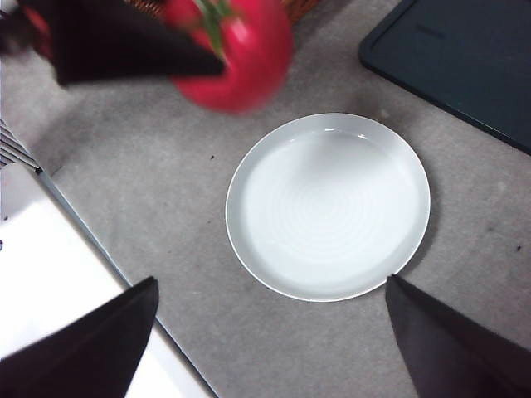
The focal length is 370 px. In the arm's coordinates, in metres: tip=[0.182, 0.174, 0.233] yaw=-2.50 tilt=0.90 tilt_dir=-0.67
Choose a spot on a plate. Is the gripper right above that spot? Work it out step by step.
Plate: pixel (328, 207)
Where the gripper would land: (350, 354)
Gap right in the image ≈ -0.007 m
Gap up in the image ≈ 0.126 m
Image right, in the arm's axes = (cos(yaw), sin(yaw)) = (cos(-2.50), sin(-2.50)) = (-0.801, -0.598)
Image up, in the arm's axes = (-sin(yaw), cos(yaw)) = (0.598, -0.801)
Move = gap right × image right + gap up × image up = -0.007 × (-0.801, -0.598) + 0.126 × (0.598, -0.801) = (0.081, -0.097) m
Goal = tip + move = (0.182, 0.174) + (0.081, -0.097) = (0.263, 0.077) m
Distance to move = √(0.081² + (-0.097)²) = 0.126 m
Lined up (within 0.02 m)? 0.126 ≥ 0.02, so no
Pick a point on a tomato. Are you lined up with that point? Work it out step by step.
Tomato: pixel (240, 50)
Where the gripper would land: (350, 354)
Gap right in the image ≈ -0.019 m
Gap up in the image ≈ 0.120 m
Image right, in the arm's axes = (cos(yaw), sin(yaw)) = (cos(-2.50), sin(-2.50)) = (-0.801, -0.598)
Image up, in the arm's axes = (-sin(yaw), cos(yaw)) = (0.598, -0.801)
Move = gap right × image right + gap up × image up = -0.019 × (-0.801, -0.598) + 0.120 × (0.598, -0.801) = (0.087, -0.085) m
Goal = tip + move = (0.182, 0.174) + (0.087, -0.085) = (0.269, 0.089) m
Distance to move = √(0.087² + (-0.085)²) = 0.122 m
Lined up (within 0.02 m)? 0.122 ≥ 0.02, so no
